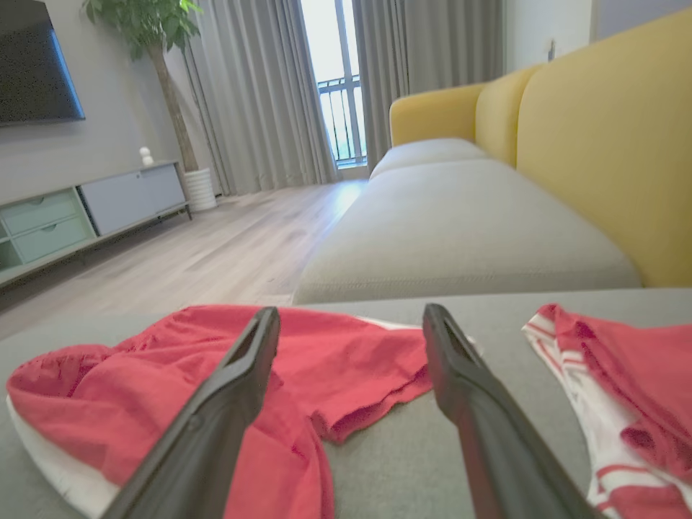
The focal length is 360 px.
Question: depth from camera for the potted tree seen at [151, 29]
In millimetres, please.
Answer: 2863 millimetres, roughly.

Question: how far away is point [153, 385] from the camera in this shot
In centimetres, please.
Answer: It's roughly 23.7 centimetres from the lens.

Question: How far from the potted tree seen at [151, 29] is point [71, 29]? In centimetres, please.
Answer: Somewhere around 57.5 centimetres.

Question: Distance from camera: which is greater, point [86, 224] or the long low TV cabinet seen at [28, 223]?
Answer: Point [86, 224] lies farther out.

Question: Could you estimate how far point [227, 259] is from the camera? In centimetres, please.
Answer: Maybe 188.9 centimetres.

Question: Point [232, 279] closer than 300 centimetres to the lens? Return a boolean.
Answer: true

